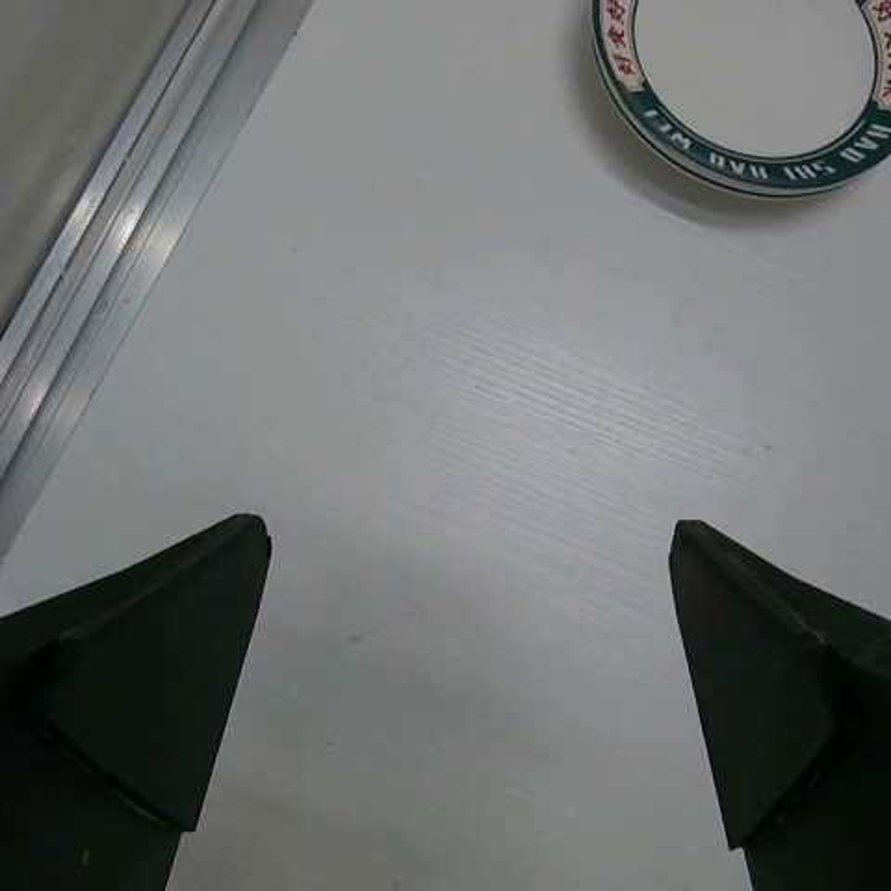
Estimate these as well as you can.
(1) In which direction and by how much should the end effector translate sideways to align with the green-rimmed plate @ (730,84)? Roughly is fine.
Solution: Right 13 cm
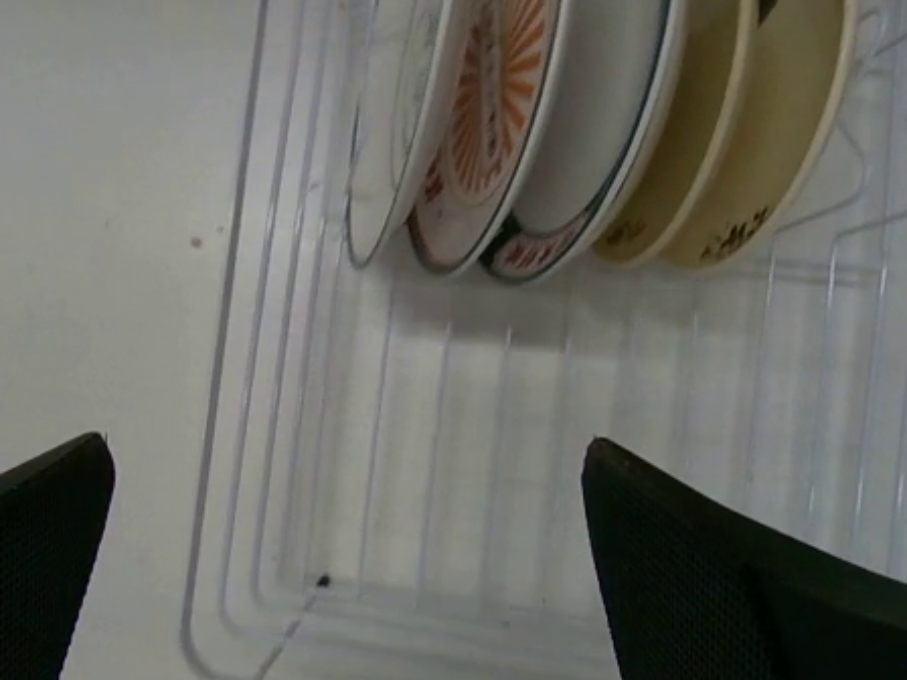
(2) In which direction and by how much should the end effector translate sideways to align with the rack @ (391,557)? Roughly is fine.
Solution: Right 1 cm
